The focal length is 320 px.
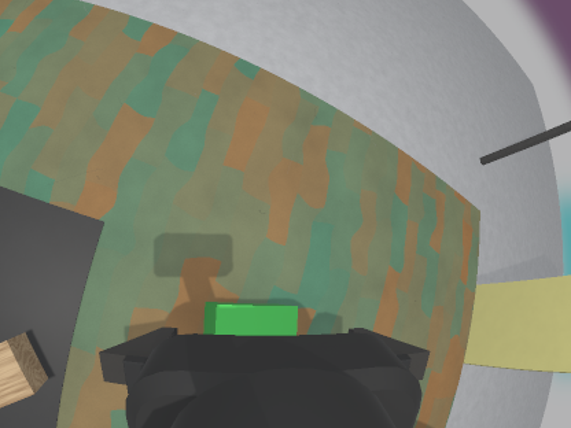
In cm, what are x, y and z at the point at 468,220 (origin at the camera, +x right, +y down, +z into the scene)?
(21.9, 0.6, 33.6)

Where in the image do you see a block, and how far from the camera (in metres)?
(250, 318), 0.167 metres

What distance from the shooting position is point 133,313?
0.163 m

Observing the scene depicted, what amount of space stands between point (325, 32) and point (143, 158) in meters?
1.730

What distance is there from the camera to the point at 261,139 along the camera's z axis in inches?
8.93

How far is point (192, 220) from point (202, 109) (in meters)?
0.081

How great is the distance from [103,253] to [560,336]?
4.577ft

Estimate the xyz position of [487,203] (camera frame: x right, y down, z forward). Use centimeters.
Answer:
(147.2, -8.3, 198.3)

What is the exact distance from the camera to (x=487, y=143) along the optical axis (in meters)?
2.211

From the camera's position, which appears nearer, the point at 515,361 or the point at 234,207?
the point at 234,207

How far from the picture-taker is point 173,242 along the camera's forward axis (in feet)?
0.600

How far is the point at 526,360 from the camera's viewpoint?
2.974ft

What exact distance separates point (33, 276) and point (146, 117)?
12.5cm

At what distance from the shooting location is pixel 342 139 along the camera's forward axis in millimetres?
264

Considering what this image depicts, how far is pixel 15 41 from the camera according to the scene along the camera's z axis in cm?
15.2

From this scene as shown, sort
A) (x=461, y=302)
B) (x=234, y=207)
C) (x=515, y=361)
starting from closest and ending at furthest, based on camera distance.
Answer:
1. (x=234, y=207)
2. (x=461, y=302)
3. (x=515, y=361)

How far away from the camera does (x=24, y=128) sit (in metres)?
0.150
